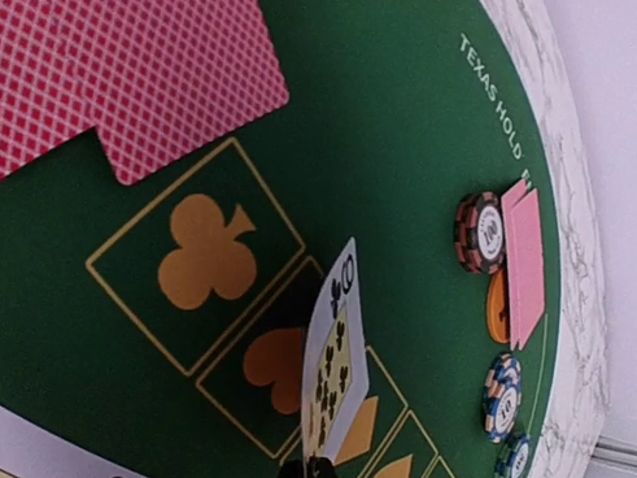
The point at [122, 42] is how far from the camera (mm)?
Its depth is about 96 millimetres.
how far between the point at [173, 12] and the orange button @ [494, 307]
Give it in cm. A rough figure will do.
Somewhere around 21 centimetres.
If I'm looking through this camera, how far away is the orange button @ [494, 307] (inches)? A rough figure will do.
I'd estimate 9 inches.
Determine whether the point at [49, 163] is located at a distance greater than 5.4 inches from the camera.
No.
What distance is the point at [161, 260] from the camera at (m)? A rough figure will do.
About 0.11 metres from the camera.
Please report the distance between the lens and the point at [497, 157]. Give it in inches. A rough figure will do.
I'd say 9 inches.
